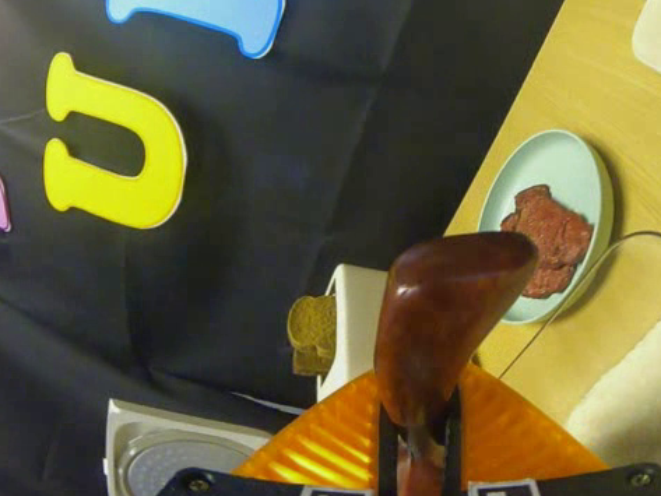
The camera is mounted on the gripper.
[INFO] pixel 418,422 distance from lens (metres): 0.111
[INFO] pixel 562,32 distance from lens (metres): 0.448
[INFO] front-most of pixel 359,326, pixel 215,185: pixel 359,326
[INFO] farther from camera (pixel 329,412 vs pixel 431,305): pixel 329,412
[INFO] distance from camera to pixel 540,151 (metres): 0.429
[INFO] pixel 431,305 to pixel 562,32 dist (metres): 0.552
[INFO] distance between pixel 329,412 and pixel 540,151 (metres): 0.418
